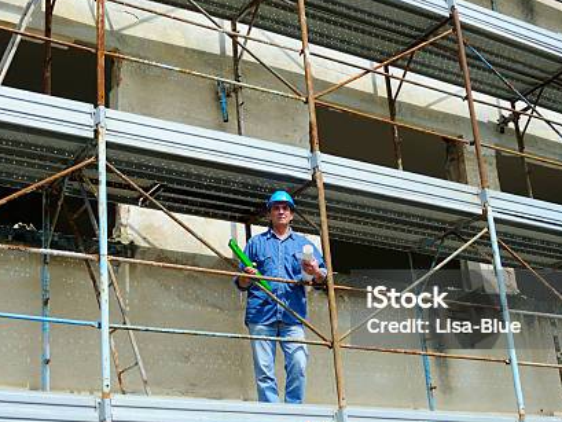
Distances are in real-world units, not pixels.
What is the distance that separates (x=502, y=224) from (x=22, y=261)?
182 inches

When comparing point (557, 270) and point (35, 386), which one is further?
point (557, 270)

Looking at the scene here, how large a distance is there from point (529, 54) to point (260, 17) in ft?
10.7

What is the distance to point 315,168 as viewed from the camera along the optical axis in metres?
8.57

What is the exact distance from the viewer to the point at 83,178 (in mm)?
8047

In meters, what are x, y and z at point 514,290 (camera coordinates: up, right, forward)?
(-0.93, 2.73, 11.86)

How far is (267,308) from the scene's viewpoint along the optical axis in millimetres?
8183

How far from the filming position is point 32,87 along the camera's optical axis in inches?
473

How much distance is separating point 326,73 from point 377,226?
2.26 m

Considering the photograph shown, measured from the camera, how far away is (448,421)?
27.2ft

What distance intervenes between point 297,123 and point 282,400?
3.07 m

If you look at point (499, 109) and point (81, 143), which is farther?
point (499, 109)

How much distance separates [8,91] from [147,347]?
2895mm

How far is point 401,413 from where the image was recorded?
808 cm

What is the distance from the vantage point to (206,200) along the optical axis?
900 centimetres

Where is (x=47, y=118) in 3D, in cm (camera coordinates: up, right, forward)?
(67, -169, 733)

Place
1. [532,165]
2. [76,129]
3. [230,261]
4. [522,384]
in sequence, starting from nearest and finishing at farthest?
[76,129] → [230,261] → [522,384] → [532,165]

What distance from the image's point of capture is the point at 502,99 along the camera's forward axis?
12665mm

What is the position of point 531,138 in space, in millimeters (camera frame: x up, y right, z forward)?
(916, 3148, 12790)

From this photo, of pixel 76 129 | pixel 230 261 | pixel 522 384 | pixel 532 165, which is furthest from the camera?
pixel 532 165

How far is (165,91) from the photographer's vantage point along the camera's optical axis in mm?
10047

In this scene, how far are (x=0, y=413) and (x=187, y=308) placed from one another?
10.9 ft

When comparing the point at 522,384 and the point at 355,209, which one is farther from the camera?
the point at 522,384
